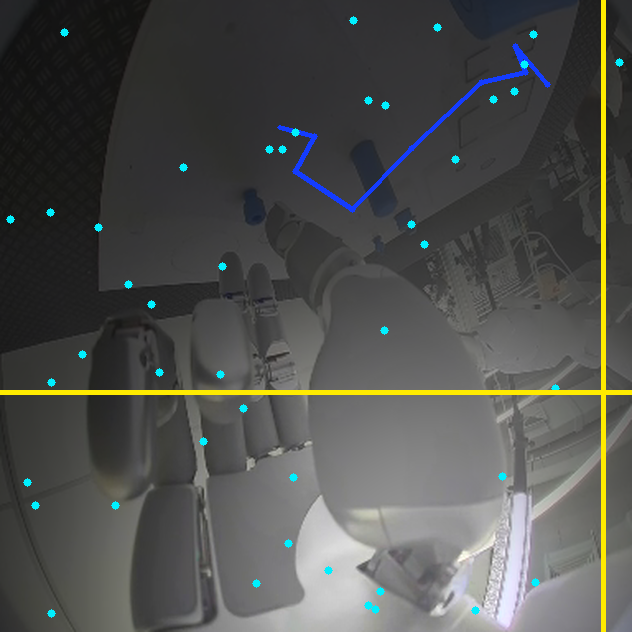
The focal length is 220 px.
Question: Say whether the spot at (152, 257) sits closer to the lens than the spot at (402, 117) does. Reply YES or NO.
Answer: NO

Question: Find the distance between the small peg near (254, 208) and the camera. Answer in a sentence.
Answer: The camera sees the small peg near (254, 208) at a depth of 12.4 cm.

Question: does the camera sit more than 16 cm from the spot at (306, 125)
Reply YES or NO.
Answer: NO

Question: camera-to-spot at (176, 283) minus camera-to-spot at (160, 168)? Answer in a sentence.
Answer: The spot at (176, 283) is farther from the camera than the spot at (160, 168) by 12.5 cm.

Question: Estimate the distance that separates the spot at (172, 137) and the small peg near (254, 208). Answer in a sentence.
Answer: Taking depth into account, the spot at (172, 137) and the small peg near (254, 208) are 5.8 cm apart.

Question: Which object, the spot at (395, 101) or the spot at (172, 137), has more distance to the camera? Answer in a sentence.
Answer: Of the spot at (395, 101) and the spot at (172, 137), the one with the larger depth is the spot at (395, 101).

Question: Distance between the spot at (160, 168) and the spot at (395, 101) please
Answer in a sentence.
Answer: The spot at (395, 101) lies at a distance from the spot at (160, 168) of about 13.4 cm.

